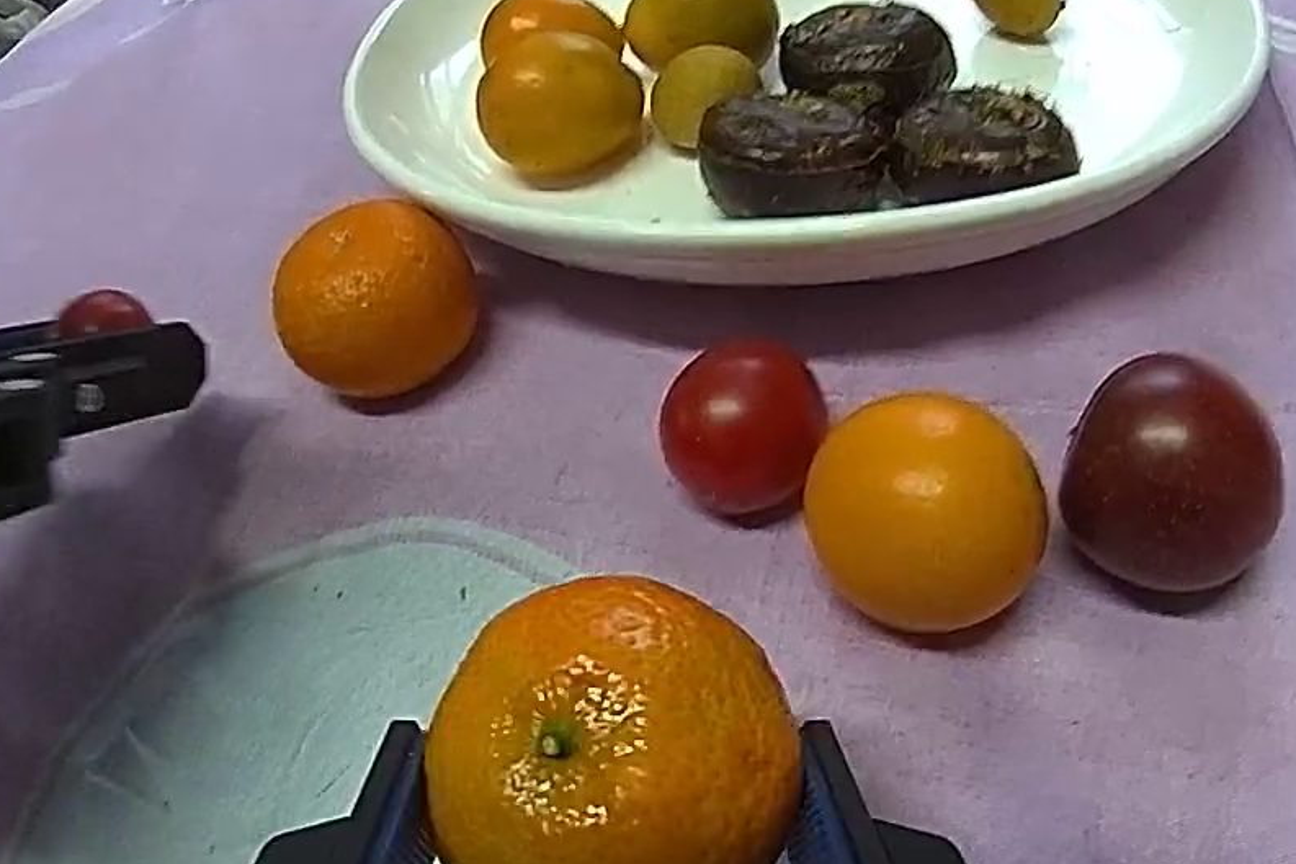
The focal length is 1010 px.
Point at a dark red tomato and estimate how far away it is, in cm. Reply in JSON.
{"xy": [749, 409], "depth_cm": 17.0}
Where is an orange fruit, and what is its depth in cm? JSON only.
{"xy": [612, 740], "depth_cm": 9.9}
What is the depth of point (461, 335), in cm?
21.7
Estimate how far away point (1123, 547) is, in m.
0.14
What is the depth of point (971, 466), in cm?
14.1
